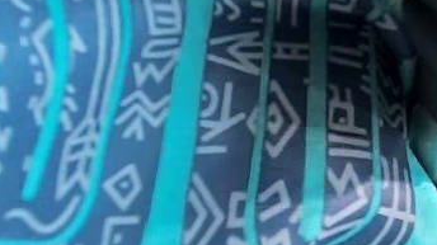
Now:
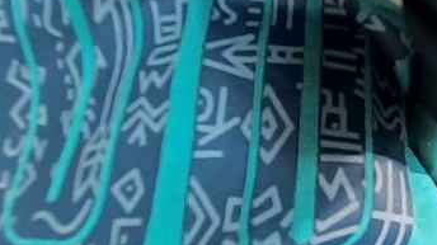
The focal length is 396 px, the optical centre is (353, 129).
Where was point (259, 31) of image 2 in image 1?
moved
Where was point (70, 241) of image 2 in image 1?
moved
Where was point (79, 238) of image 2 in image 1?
moved
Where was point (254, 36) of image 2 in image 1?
moved
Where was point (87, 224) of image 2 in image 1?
moved
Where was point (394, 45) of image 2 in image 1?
moved
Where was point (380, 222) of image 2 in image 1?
moved
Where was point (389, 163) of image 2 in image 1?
moved
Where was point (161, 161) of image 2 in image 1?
moved
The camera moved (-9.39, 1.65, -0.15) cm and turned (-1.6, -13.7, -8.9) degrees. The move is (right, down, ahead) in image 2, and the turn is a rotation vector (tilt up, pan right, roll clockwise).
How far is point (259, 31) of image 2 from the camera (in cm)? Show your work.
Same point in image 1: it moved, so can't triangulate
Estimated depth ~ 8.4 cm
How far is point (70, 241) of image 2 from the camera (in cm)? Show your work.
Same point in image 1: it moved, so can't triangulate
Estimated depth ~ 7.8 cm
